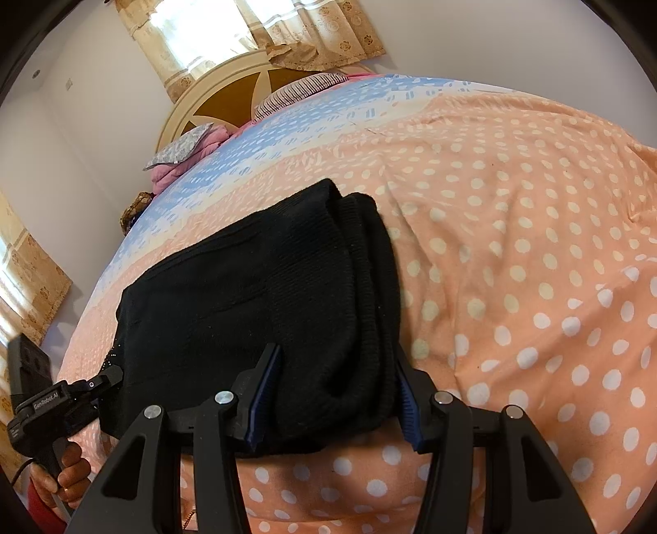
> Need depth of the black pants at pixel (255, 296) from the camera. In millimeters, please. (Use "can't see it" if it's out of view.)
That's 126 mm.
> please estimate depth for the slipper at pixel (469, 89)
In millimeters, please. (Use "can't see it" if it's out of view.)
can't see it
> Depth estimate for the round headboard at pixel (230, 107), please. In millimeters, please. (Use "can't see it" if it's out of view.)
Somewhere near 1370 mm.
